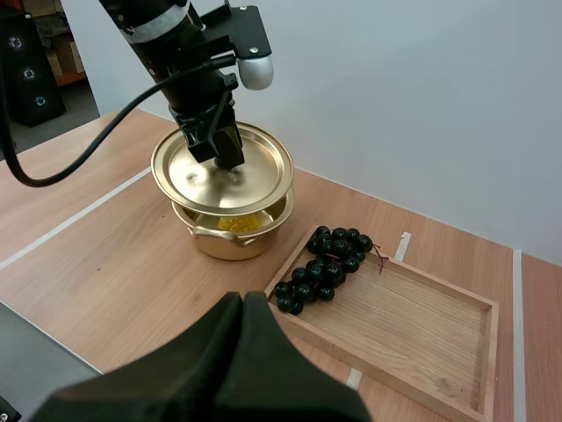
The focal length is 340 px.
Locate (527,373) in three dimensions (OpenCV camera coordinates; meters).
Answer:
(0.278, 0.182, 0.386)

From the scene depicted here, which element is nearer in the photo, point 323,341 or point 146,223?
point 323,341

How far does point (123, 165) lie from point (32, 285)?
26.6 cm

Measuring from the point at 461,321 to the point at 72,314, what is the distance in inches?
18.37

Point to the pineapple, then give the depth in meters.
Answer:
[238, 223], 0.427 meters

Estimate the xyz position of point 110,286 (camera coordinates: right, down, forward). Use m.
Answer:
(-0.218, 0.091, 0.426)

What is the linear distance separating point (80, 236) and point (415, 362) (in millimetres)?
468

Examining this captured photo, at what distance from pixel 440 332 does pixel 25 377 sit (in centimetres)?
117.0

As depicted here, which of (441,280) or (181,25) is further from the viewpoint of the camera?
(441,280)

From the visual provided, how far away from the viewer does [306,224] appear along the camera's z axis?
21.32 inches

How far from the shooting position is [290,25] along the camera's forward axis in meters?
0.499

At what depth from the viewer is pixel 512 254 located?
52.8cm

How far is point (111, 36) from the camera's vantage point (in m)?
0.677

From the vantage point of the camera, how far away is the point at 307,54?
514 mm

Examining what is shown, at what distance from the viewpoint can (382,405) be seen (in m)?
0.347

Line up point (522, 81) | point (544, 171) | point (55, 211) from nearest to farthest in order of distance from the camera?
1. point (522, 81)
2. point (544, 171)
3. point (55, 211)

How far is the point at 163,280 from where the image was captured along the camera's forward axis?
44.0cm

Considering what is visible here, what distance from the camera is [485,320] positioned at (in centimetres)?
42.3
